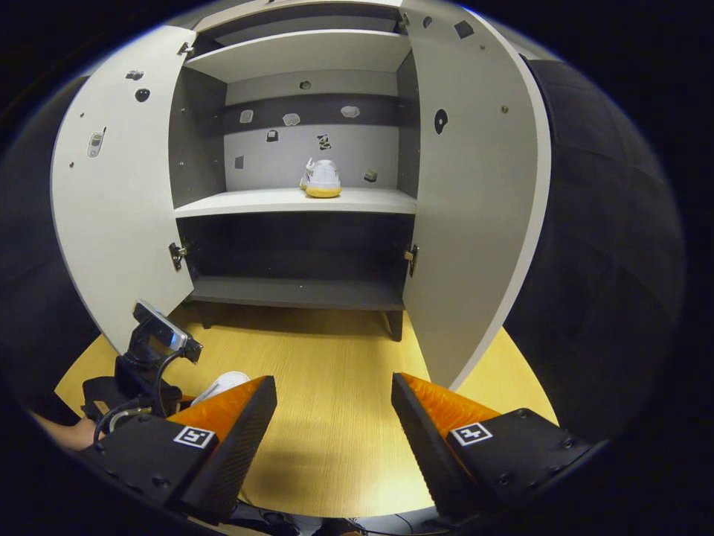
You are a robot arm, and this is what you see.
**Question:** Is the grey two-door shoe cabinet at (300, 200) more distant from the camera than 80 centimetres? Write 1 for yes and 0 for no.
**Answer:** 0

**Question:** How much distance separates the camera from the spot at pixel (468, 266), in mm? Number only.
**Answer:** 223

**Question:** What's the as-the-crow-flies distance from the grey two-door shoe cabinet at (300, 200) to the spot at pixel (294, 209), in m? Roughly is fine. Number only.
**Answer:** 0.03

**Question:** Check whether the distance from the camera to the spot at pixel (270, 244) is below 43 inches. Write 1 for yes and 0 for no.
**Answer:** 1

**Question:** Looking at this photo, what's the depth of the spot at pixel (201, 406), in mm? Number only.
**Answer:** 79

